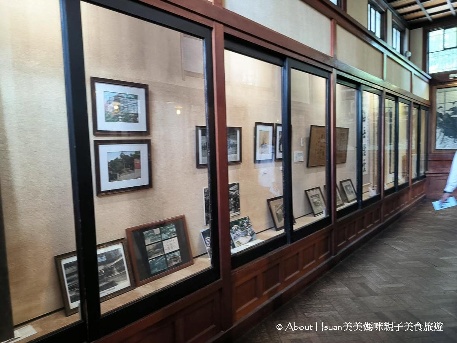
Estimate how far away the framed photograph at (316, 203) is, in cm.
385.0
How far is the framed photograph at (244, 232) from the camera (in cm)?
298.0
